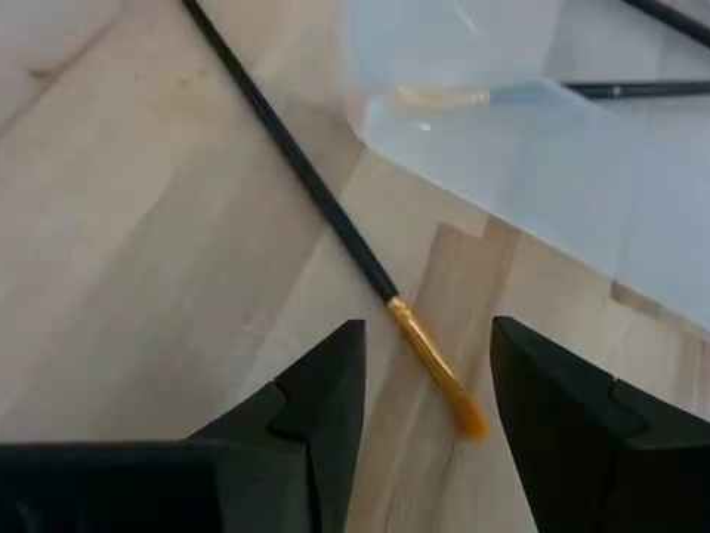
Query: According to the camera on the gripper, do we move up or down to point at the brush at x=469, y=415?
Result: Down, in its own frame.
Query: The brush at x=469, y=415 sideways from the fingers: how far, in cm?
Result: Approximately 1.1 centimeters to the right.
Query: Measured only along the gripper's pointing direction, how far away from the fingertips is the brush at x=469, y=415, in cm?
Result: Looks like 1.2 centimeters.
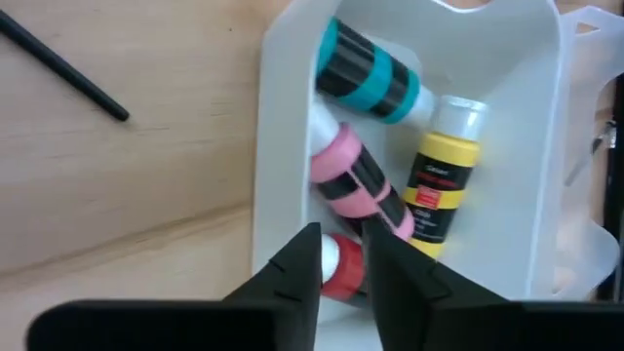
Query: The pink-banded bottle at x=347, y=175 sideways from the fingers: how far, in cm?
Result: Approximately 0.5 centimeters to the right.
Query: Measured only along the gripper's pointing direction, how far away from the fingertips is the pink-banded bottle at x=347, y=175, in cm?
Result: Looks like 4.7 centimeters.
